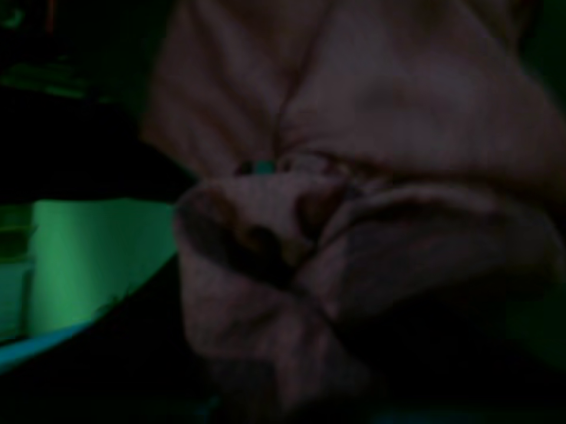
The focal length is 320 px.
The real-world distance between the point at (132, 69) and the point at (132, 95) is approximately 24 millimetres.
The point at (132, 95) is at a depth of 299 millimetres.
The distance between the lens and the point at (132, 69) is 296 millimetres.
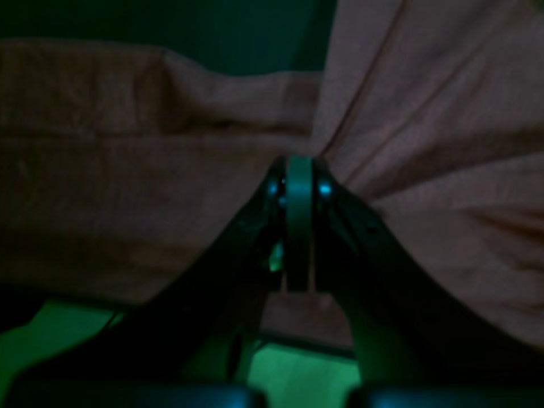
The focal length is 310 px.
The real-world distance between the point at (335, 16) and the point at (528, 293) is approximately 193 millimetres.
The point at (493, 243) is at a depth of 166 millimetres.
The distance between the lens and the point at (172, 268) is 215 millimetres.
